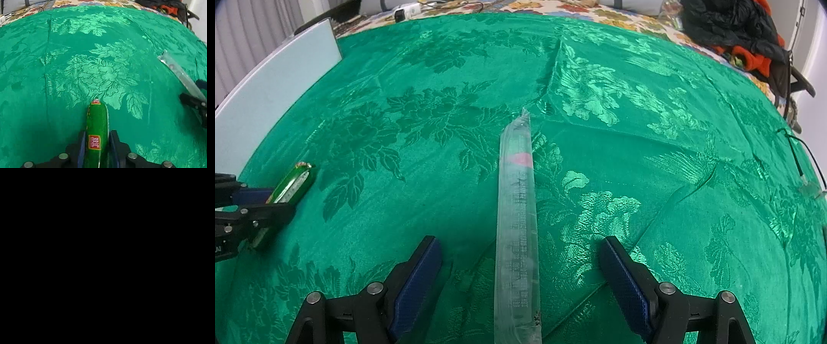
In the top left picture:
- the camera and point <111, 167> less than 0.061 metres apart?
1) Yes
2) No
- 2
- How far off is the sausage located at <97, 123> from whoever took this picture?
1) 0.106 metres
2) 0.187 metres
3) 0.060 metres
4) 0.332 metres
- 1
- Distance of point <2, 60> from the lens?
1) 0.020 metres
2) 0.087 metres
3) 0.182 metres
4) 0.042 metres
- 3
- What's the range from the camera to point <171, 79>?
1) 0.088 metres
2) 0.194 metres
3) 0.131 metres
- 2
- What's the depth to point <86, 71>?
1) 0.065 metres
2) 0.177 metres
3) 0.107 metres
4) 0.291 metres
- 2
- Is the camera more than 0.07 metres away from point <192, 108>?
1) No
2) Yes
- 2
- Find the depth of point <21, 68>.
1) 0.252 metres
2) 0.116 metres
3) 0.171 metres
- 3
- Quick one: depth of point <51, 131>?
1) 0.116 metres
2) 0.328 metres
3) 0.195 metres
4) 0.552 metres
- 1
